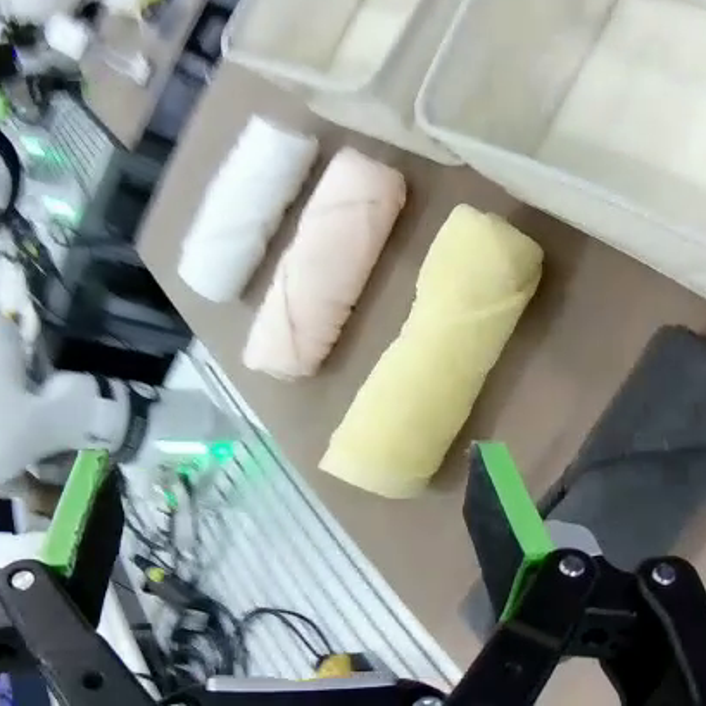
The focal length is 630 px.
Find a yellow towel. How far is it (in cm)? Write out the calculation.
Position in the image: (408, 413)
Opposite edges: (368, 489), (507, 221)
Apparent size = √((507 - 368)² + (489 - 221)²) = 302 px
Physical size ≈ 20.9 cm
Depth = focal length · physical size / apparent size = 630 · 20.9 / 302 = 43.6 cm
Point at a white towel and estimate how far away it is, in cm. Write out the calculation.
Position in the image: (258, 180)
Opposite edges: (197, 291), (285, 130)
Apparent size = √((285 - 197)² + (291 - 130)²) = 183 px
Physical size ≈ 20.0 cm
Depth = focal length · physical size / apparent size = 630 · 20.0 / 183 = 68.9 cm
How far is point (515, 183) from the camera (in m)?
0.38
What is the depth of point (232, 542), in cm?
86.6
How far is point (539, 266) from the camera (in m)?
0.41
